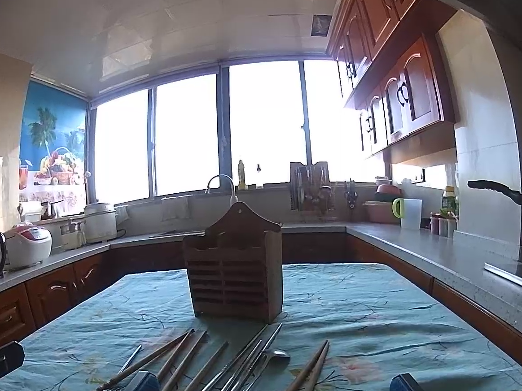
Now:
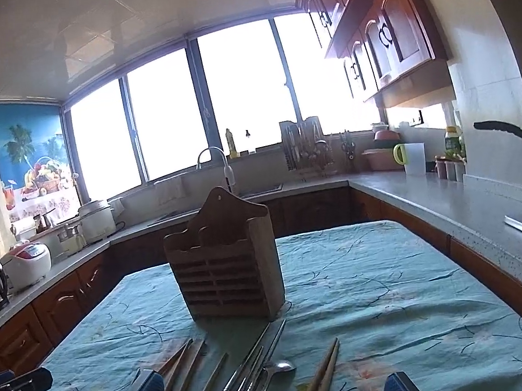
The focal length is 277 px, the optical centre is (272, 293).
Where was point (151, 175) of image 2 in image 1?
[159, 191]
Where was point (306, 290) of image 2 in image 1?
[301, 306]
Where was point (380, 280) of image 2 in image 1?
[367, 305]
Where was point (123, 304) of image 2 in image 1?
[124, 296]
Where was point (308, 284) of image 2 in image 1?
[302, 301]
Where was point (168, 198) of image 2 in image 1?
[171, 216]
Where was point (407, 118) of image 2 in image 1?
[410, 175]
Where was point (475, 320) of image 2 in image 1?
[448, 338]
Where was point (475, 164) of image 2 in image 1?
[466, 222]
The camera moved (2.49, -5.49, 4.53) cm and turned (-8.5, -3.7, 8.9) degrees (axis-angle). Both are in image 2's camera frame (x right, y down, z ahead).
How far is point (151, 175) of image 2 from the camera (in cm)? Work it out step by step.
Same point in image 1: (159, 191)
Lens distortion: too large to triangulate
Estimated depth ≈ 197.8 cm
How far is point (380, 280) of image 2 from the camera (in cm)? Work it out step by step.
Same point in image 1: (367, 305)
Lens distortion: too large to triangulate
Estimated depth ≈ 39.7 cm
